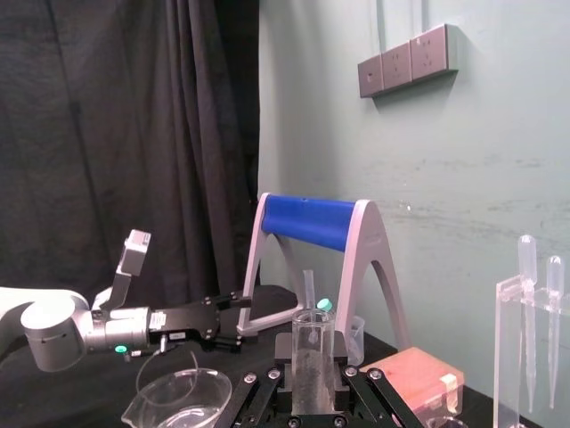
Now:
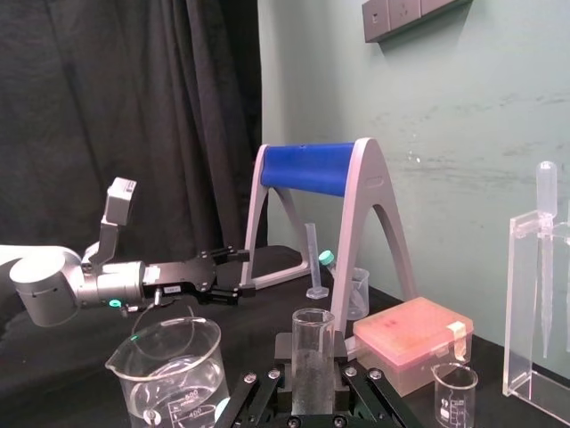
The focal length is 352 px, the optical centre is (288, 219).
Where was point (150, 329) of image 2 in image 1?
[163, 379]
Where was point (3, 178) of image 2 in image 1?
[0, 209]
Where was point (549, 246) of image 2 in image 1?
[531, 311]
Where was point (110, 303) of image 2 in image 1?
[116, 349]
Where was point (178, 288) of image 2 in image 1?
[183, 334]
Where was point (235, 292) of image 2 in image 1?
[239, 340]
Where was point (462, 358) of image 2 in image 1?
[454, 410]
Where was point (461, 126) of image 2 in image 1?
[449, 179]
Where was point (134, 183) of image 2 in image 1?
[148, 235]
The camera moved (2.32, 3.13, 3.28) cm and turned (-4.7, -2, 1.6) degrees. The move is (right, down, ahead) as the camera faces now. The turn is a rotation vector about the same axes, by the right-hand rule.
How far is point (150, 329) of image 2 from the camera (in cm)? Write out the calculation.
Match in image 1: (163, 379)
Lens distortion: small
With the camera's turn undone = (163, 379) rotated by (4.7, 2, -1.6) degrees = (184, 347)
Parallax in x = 184 - 150 = 34 px
Pixels from centre = 184 - 288 = -104 px
Depth = (focal length · move right - pixels from centre · move ahead) / parallax = (352 · 2.32 - (-104) · 3.28) / 34 = (816.64 - (-341.12)) / 34 = 1157.76 / 34 = 34.1 cm
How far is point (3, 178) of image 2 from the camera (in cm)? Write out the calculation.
Match in image 1: (0, 209)
Lens distortion: small
With the camera's turn undone = (0, 209) rotated by (4.7, 2, -1.6) degrees = (18, 188)
Parallax in x = 18 - 3 = 15 px
Pixels from centre = 18 - 288 = -270 px
Depth = (focal length · move right - pixels from centre · move ahead) / parallax = (352 · 2.32 - (-270) · 3.28) / 15 = (816.64 - (-885.6)) / 15 = 1702.24 / 15 = 113.5 cm
